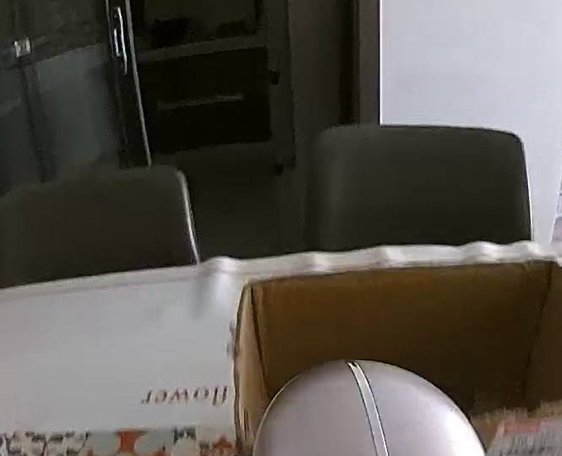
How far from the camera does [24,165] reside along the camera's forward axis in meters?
1.675

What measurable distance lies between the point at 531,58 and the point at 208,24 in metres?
2.315

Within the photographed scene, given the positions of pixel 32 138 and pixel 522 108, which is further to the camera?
pixel 32 138

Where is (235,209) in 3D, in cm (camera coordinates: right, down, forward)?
(-23.6, -10.1, 268.4)

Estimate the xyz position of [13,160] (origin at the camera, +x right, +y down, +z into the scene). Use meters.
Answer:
(-0.949, -0.277, 1.665)

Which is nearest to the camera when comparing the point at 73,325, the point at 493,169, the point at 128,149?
the point at 73,325

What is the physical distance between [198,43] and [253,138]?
29.61 inches

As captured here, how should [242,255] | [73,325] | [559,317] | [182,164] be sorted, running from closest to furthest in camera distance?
[559,317], [73,325], [242,255], [182,164]

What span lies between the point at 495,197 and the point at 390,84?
2.265ft

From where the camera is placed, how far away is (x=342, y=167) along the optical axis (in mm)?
854

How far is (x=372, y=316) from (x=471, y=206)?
1.744ft

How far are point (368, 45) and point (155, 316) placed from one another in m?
1.041

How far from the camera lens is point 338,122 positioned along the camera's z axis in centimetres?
167.2

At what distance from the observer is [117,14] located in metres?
1.428

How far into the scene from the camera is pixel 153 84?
3301mm

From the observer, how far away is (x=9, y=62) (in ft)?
4.925

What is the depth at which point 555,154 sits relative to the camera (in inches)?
58.52

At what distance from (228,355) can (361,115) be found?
1.072 m

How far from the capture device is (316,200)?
2.854 ft

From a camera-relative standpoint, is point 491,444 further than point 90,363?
No

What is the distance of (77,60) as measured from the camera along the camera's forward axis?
1514mm

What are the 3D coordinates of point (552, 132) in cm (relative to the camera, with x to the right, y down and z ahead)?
(82.2, -33.5, 145.4)

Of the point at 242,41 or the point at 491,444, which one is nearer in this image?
the point at 491,444
